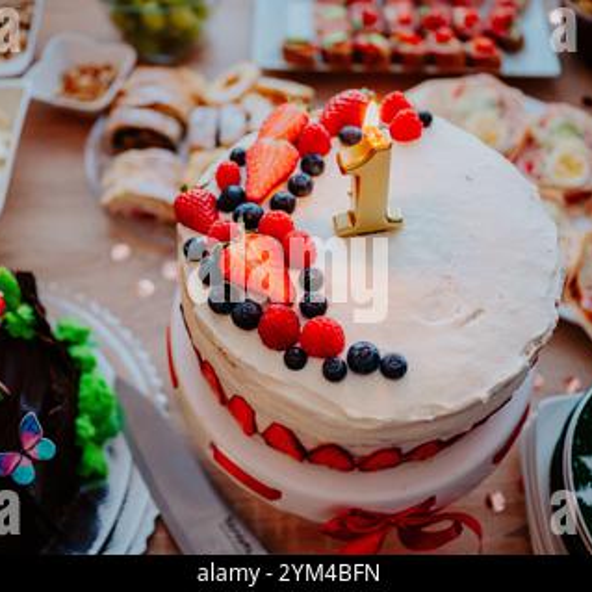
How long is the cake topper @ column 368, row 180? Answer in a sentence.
It comes to about 2.8 in.
